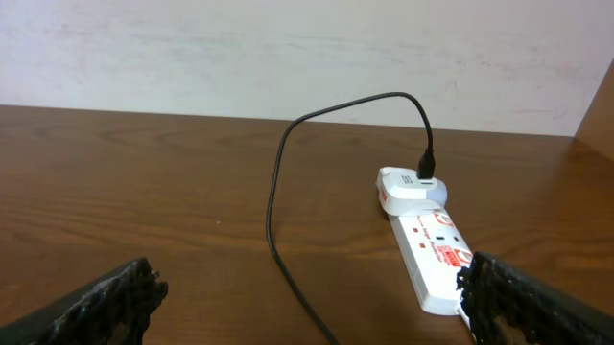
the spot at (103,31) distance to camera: 532 mm
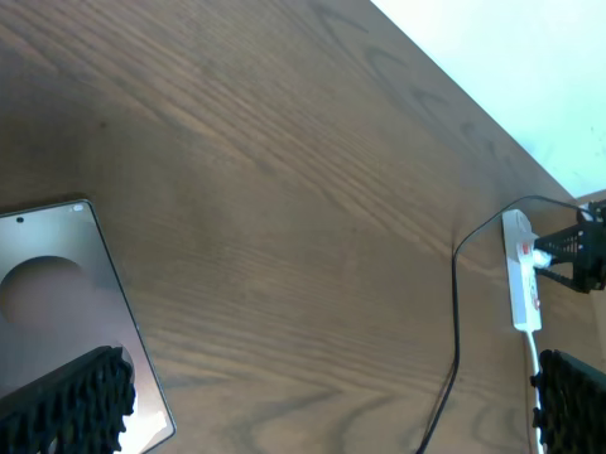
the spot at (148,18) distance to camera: 347 mm
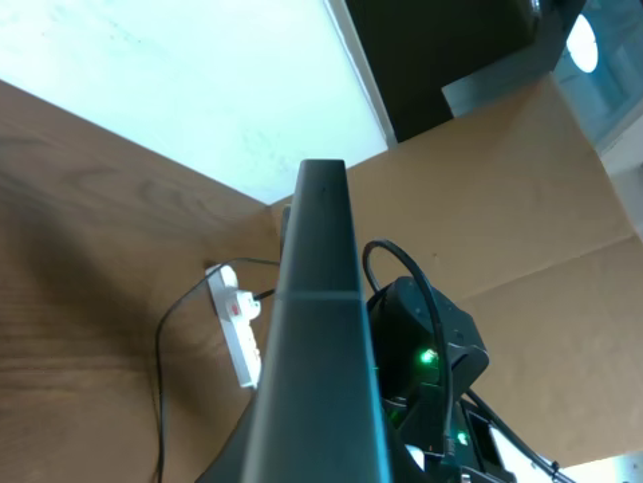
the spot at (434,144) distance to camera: 1088 mm
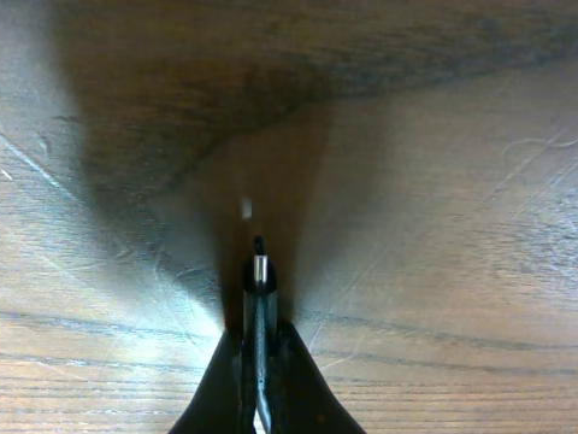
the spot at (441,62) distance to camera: 60 mm
